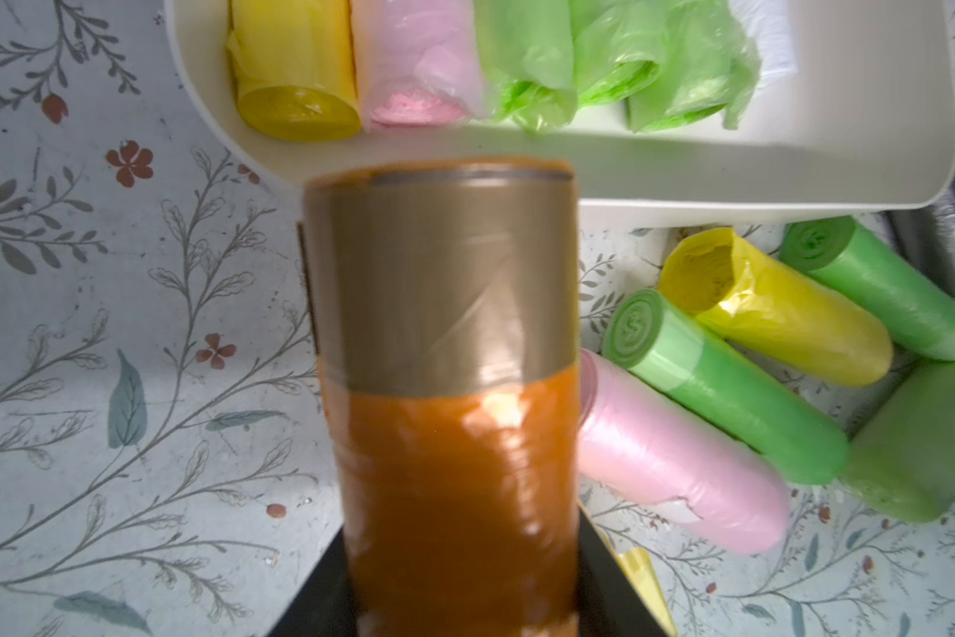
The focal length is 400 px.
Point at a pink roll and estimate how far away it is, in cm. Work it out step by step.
Position in the image: (651, 449)
Endpoints: (644, 505), (698, 417)
Size in the image = √((698 − 644)² + (505 − 417)²) = 103 px
Actual size ≈ 4.7 cm
Distance = focal length × actual size ÷ size in the image = 400 × 4.7 ÷ 103 = 18.3 cm
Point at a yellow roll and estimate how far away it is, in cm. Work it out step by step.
Position in the image: (291, 41)
Endpoints: (227, 40), (349, 28)
Size in the image = √((349 − 227)² + (40 − 28)²) = 123 px
Actual size ≈ 4.3 cm
Distance = focal length × actual size ÷ size in the image = 400 × 4.3 ÷ 123 = 14.0 cm
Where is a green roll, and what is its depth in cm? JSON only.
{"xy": [655, 342], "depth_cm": 18.8}
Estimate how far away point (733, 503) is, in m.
0.186
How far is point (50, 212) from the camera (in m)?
0.153
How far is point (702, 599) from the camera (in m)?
0.237
